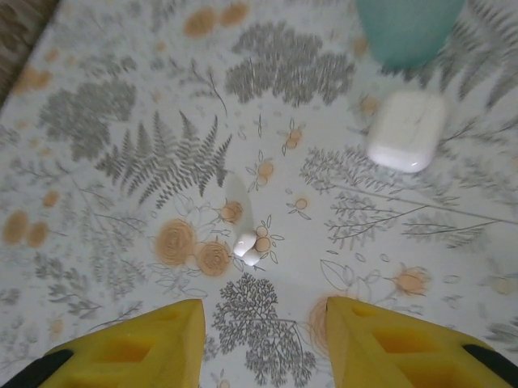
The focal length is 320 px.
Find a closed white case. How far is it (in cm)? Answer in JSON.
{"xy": [408, 131], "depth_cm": 20.7}
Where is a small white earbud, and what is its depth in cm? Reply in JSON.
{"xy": [248, 246], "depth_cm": 23.2}
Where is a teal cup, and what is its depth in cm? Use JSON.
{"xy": [409, 28], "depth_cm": 19.5}
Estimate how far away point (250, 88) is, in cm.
29.0
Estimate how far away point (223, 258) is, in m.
0.249
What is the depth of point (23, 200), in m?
0.358
